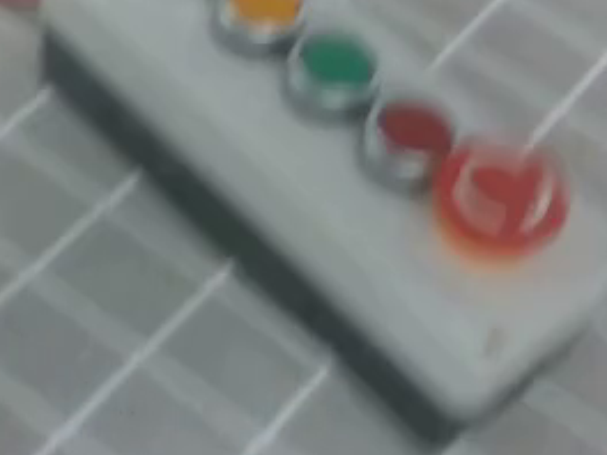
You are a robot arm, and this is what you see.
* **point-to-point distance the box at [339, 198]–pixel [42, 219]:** 114 mm.
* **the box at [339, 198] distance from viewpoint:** 416 mm.
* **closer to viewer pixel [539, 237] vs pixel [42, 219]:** Pixel [539, 237].
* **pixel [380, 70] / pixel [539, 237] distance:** 75 mm.
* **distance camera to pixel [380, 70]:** 433 mm.
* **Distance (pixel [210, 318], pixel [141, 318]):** 23 mm.
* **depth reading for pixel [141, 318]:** 454 mm.
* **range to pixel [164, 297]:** 460 mm.
